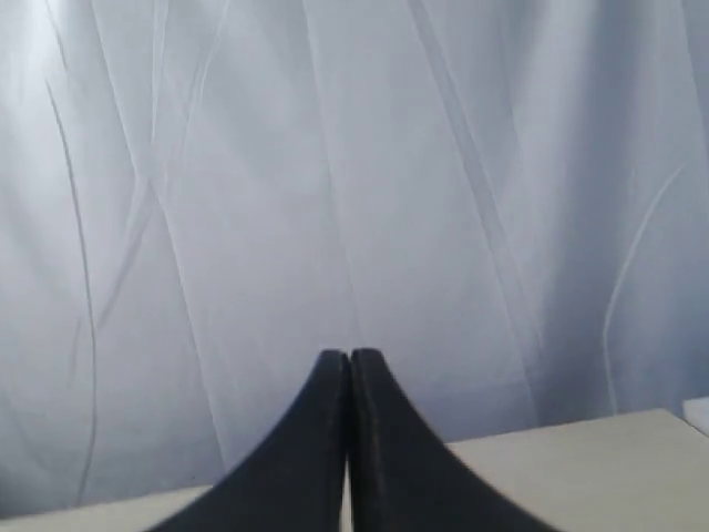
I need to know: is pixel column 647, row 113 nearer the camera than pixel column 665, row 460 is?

nope

